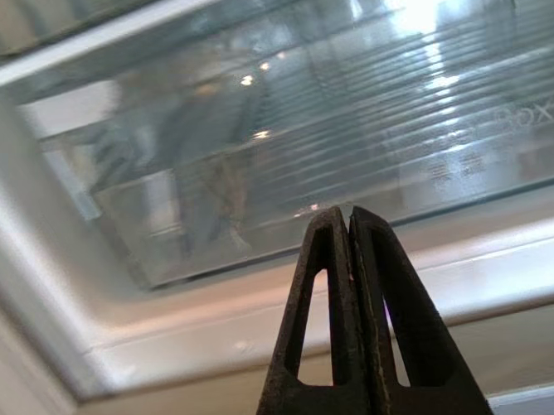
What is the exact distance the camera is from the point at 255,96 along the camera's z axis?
1.043 ft

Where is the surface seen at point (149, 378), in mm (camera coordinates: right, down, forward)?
(-90, 122, 376)

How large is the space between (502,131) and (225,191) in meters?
0.17

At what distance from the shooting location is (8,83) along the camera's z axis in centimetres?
32.0

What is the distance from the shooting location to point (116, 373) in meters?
0.38

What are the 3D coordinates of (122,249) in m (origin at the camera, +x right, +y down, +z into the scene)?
(-0.104, 0.029, 0.365)

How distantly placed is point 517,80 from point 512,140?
3.5 cm

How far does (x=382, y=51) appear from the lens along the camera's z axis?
30.0 centimetres

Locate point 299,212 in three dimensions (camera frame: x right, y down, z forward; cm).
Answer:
(1.5, 0.3, 34.3)

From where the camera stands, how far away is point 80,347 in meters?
0.38

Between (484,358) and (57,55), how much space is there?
0.953ft

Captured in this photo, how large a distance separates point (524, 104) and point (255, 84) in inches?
6.11

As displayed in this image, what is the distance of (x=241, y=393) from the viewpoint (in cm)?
33.2

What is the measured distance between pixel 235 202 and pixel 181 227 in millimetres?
41

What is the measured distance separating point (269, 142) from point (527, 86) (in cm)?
15.2

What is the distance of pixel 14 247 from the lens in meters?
0.35

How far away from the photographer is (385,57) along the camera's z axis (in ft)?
0.99

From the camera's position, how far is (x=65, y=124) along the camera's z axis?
334 millimetres
